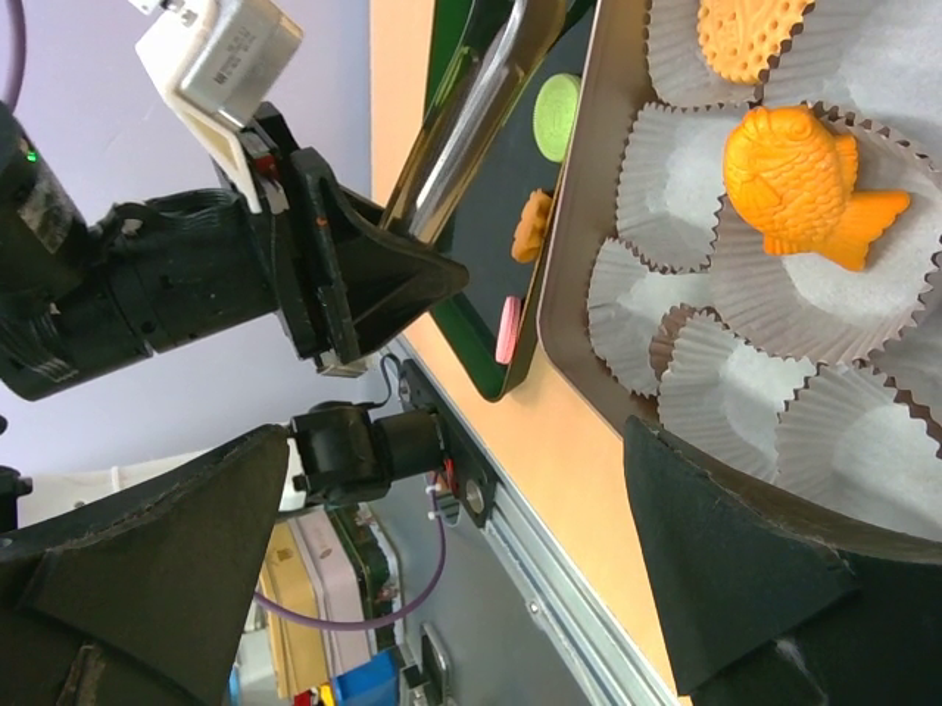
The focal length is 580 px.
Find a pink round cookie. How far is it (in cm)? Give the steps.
Position in the image: (508, 334)
Edges: (503, 364), (515, 297)
Size in the image = √((515 - 503)² + (364 - 297)²) = 68 px
Real size ≈ 4.4 cm
Distance = focal length · real size / size in the image = 580 · 4.4 / 68 = 37.5 cm
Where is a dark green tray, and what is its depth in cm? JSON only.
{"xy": [476, 239], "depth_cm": 44.2}
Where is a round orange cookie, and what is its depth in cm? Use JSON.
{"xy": [741, 33], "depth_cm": 19.6}
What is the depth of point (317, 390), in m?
0.827
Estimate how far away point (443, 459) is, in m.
0.557
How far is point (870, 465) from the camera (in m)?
0.196
